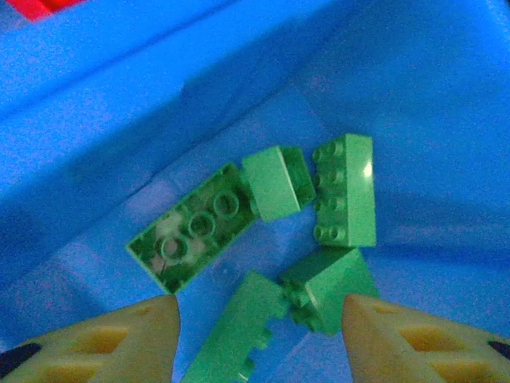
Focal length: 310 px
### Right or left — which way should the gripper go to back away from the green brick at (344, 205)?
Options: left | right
left

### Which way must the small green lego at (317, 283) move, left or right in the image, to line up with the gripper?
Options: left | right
left

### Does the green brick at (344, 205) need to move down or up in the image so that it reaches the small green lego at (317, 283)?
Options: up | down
down

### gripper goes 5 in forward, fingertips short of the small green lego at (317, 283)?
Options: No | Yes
No

